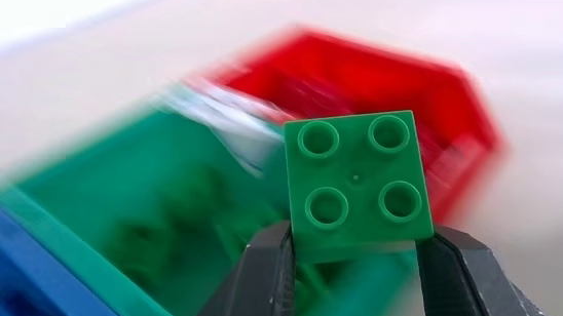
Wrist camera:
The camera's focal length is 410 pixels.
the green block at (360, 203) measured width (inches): 1.3
